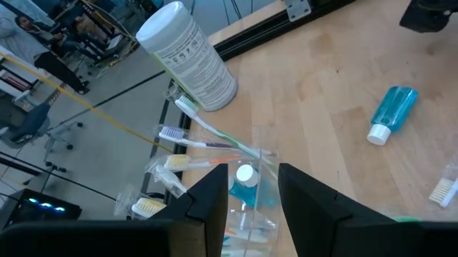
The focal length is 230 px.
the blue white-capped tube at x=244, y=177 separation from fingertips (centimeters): 17
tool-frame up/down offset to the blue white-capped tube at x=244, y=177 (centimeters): down by 9
